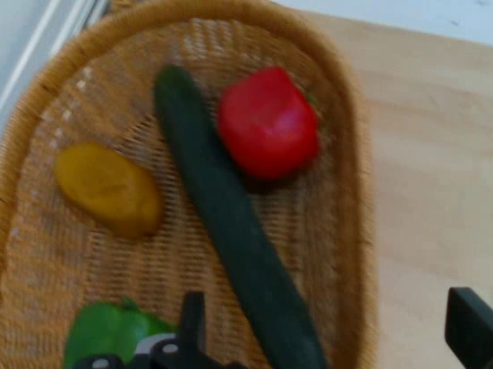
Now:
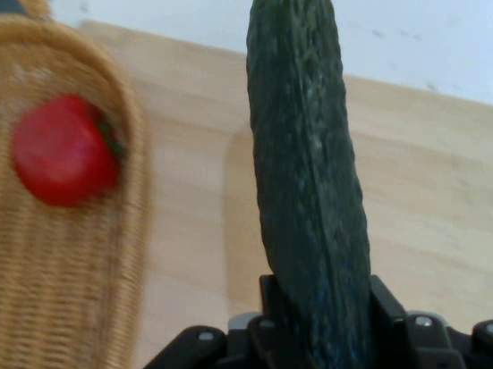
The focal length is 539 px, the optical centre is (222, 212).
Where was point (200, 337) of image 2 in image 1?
on the gripper
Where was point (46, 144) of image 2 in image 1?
[261, 114]
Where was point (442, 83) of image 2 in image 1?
out of view
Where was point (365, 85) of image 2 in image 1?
out of view
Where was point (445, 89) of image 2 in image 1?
out of view
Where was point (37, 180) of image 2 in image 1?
[251, 149]
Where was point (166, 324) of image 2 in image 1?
hidden
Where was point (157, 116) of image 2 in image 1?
hidden
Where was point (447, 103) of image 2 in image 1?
out of view
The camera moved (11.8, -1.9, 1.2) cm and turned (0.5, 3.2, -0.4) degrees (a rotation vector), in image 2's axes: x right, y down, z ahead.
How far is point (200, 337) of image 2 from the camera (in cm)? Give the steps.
Same point in image 1: it moves with the camera, so can't triangulate
Depth: about 13.5 cm
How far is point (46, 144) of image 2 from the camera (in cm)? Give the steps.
Same point in image 1: (261, 114)
Lens distortion: small
With the camera's turn undone = (261, 114) rotated by (-0.5, -3.2, 0.4) degrees = (231, 119)
Disparity in x = 231 - 46 = 185 px
Pixels from centre = 231 - 222 = 9 px
Depth = (focal length * move right - pixels from centre * move ahead) / disparity = (539 * 11.8 - 9 * 1.2) / 185 = (6360.2 - 10.8) / 185 = 6349.4 / 185 = 34.3 cm
